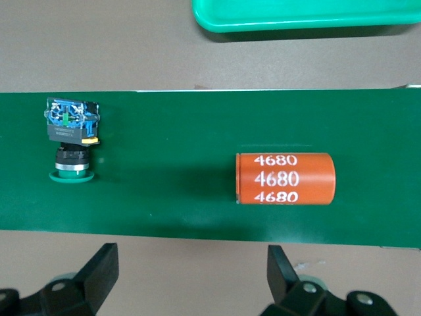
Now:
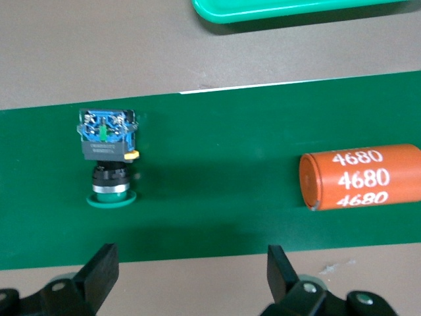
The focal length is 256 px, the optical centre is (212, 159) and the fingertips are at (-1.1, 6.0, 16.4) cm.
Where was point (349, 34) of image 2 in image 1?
[336, 50]
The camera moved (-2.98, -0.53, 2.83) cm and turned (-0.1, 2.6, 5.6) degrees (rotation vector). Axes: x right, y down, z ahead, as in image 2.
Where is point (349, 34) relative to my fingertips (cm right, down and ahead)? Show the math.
Same point in image 1: (336, 50)
Lens distortion: small
Corrected for the turn = (336, 50) rotated by (0.1, -2.6, -5.6) degrees = (311, 41)
Shift in x = 311 - 349 = -38 px
Pixels from centre = 311 - 212 = 99 px
Depth = (focal length * move right - pixels from centre * move ahead) / shift = (256 * (-2.98) - 99 * 2.83) / (-38) = (-762.88 - 280.17) / (-38) = -1043.05 / (-38) = 27.4 cm
Right of the camera: about 14.9 cm
Down from the camera: about -13.5 cm
From the fingertips = (right, down, depth) - fingertips = (14.9, -13.5, 27.4) - (-1.1, 6.0, 16.4) = (16.0, -19.5, 11.0) cm
Would the fingertips close on that exact spot? no
